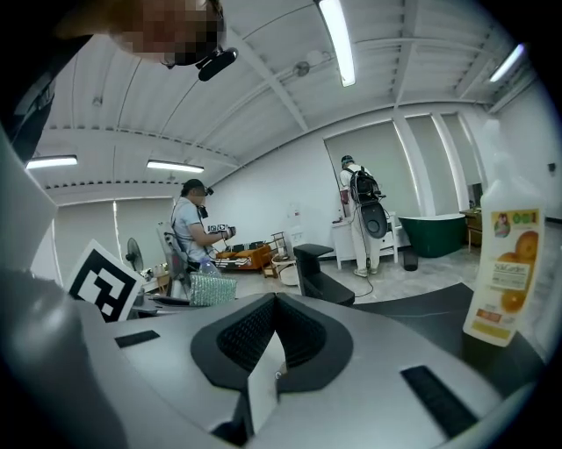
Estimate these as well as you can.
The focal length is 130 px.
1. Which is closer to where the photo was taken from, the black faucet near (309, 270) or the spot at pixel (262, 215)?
The black faucet near (309, 270).
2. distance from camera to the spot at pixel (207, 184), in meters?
Approximately 3.62 meters.
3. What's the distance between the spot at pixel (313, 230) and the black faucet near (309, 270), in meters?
Approximately 2.30 meters.
